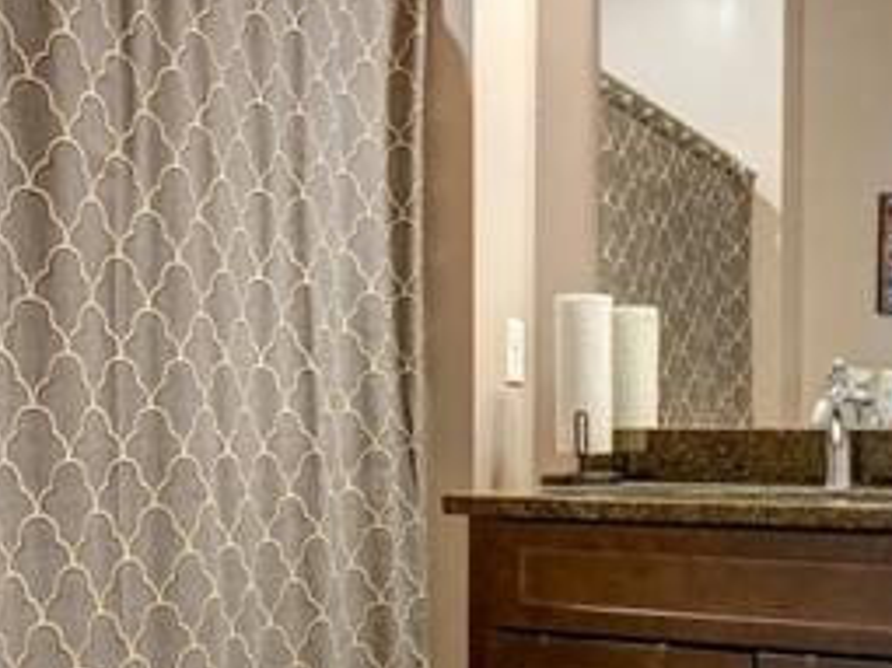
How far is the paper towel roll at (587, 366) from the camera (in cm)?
231.2
